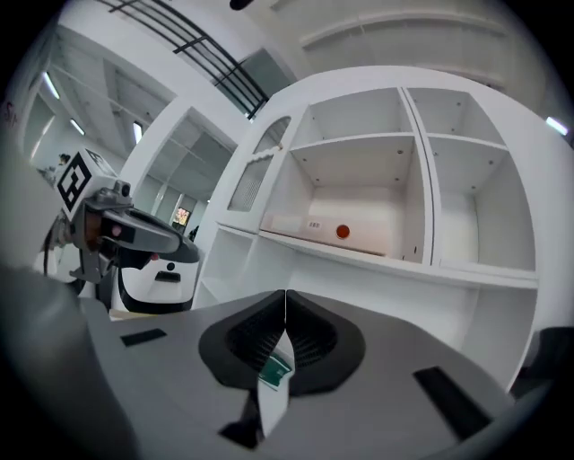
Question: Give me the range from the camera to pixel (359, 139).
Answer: 30.0 cm

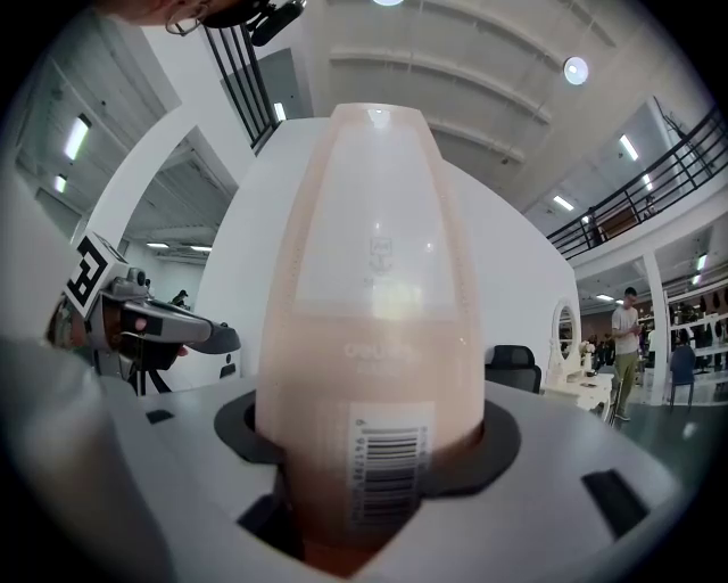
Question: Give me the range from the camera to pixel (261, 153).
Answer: 146.1 cm

